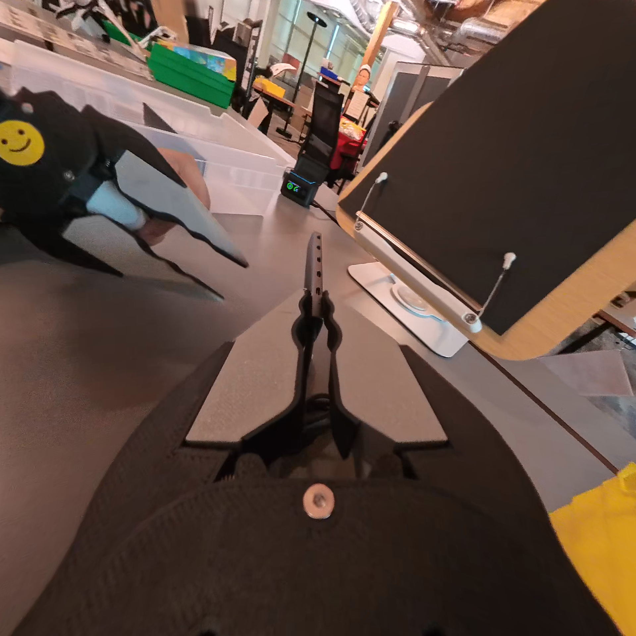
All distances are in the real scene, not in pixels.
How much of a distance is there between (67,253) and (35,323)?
0.073m

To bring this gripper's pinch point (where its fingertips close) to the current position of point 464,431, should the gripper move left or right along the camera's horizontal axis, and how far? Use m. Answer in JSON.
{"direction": "right", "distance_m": 0.037}

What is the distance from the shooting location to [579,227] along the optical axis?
0.297 m

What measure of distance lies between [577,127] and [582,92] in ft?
0.174

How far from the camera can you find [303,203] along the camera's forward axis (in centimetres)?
62.3

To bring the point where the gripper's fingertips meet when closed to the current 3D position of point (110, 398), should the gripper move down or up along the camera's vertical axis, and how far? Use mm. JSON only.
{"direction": "down", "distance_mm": 69}

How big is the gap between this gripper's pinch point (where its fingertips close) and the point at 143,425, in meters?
0.104

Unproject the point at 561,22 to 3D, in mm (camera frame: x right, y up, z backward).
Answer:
(333, 405, -365)

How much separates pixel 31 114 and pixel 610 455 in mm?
716

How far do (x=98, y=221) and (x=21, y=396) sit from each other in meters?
0.117

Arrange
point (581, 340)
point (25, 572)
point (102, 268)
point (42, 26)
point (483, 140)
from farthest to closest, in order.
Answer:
1. point (581, 340)
2. point (42, 26)
3. point (483, 140)
4. point (102, 268)
5. point (25, 572)

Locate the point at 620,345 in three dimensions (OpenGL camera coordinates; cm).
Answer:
(503.9, -46.1, -444.9)

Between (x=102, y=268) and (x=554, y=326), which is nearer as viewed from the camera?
(x=102, y=268)

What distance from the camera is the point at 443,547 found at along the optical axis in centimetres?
4.4

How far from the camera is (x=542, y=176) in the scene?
0.321 m

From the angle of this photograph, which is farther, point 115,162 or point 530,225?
point 530,225

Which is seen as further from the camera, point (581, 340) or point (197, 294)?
point (581, 340)

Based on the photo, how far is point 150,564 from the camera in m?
0.042

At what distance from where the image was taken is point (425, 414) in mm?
71

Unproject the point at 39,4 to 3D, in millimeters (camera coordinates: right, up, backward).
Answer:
(-1127, 1270, -1079)

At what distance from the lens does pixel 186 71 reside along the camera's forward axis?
0.982m

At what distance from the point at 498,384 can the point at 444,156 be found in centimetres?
34.0

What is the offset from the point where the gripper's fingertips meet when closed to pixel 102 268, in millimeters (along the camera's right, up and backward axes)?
(-139, 18, -20)

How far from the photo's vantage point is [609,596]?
0.454 feet

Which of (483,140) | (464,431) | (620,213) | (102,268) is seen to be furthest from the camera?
(483,140)

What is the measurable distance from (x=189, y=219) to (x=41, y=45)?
3.563 ft

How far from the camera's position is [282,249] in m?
0.437
